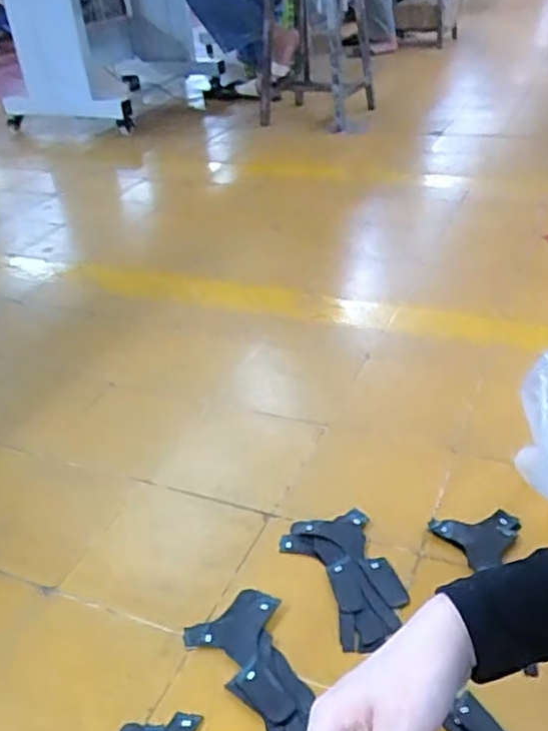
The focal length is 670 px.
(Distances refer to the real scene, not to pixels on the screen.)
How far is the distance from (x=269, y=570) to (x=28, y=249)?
1182 mm

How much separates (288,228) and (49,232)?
23.85 inches

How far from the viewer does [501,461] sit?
0.905 meters

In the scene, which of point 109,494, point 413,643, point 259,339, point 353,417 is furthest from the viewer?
point 259,339

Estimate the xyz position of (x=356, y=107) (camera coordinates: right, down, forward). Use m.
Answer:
(0.292, -0.912, 2.407)

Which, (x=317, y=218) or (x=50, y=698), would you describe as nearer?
(x=50, y=698)

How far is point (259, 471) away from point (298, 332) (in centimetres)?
37.4

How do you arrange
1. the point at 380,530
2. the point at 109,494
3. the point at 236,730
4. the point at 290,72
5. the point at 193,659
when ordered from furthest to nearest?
the point at 290,72, the point at 109,494, the point at 380,530, the point at 193,659, the point at 236,730

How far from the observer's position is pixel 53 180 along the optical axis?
2178 mm

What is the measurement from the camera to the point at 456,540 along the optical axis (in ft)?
2.598

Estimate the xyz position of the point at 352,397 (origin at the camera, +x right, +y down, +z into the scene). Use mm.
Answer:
(122, 50, 1045)

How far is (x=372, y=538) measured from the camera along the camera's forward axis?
2.662 ft

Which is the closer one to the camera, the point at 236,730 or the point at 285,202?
the point at 236,730

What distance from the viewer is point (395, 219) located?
1665 mm

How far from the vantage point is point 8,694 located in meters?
0.683

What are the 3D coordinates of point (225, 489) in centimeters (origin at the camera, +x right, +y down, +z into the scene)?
(-6.6, 16.9, 91.2)

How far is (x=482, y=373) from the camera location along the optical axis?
106.8cm

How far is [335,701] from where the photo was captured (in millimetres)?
348

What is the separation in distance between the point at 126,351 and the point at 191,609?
22.73 inches

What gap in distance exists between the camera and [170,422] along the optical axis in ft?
3.410

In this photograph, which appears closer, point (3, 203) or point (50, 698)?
point (50, 698)

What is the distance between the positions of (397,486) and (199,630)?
1.027 ft

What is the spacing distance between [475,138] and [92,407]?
1.573m
